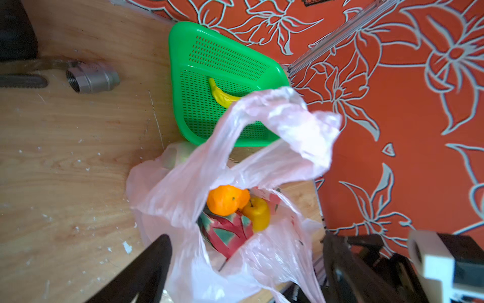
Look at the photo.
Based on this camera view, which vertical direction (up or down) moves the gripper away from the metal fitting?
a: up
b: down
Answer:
b
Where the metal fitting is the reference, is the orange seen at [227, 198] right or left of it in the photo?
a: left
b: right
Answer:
b
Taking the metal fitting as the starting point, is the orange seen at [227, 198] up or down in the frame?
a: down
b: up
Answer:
a
